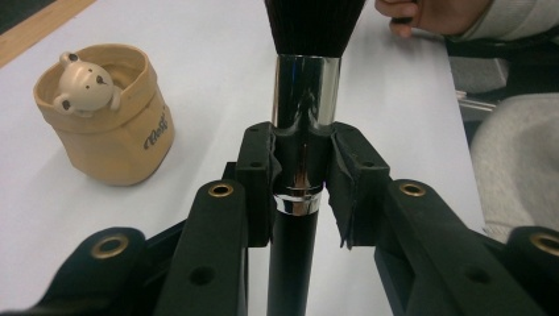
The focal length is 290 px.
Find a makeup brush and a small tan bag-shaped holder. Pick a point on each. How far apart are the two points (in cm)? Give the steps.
Makeup brush: pixel (311, 23), depth ≈ 8.2 cm
Small tan bag-shaped holder: pixel (117, 141), depth ≈ 19.7 cm
Gap in the image plane ≈ 12.4 cm
Depth gap = 19.7 - 8.2 = 11.5 cm
Total distance = sqrt(gap in the image plane^2 + depth gap^2) = sqrt(12.4^2 + 11.5^2) = 16.9 cm
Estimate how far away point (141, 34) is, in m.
0.37
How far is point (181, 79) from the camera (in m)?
0.32
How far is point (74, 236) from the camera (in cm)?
20.6
